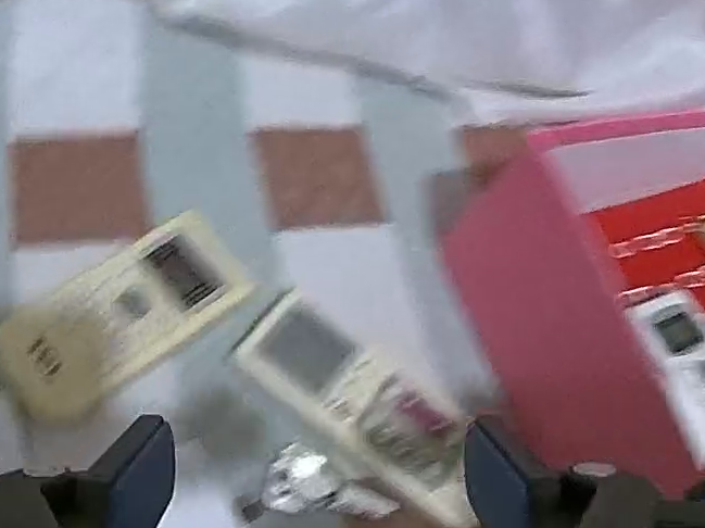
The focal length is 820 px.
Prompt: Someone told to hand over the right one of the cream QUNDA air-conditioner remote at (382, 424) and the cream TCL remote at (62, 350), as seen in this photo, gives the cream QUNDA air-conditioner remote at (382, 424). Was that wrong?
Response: no

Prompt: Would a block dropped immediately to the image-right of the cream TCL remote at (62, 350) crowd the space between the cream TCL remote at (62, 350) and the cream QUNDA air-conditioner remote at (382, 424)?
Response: yes

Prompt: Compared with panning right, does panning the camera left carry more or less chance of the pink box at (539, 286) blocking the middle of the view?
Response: less

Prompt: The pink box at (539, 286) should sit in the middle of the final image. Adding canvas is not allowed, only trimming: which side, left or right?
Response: left

